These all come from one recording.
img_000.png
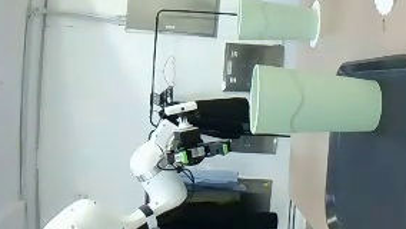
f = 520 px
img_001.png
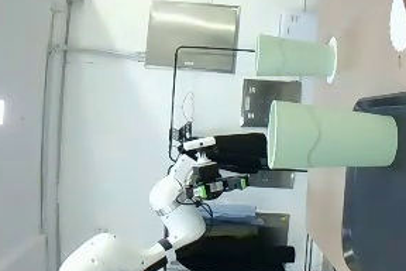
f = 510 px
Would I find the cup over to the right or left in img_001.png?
right
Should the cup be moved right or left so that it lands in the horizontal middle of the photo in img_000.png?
left
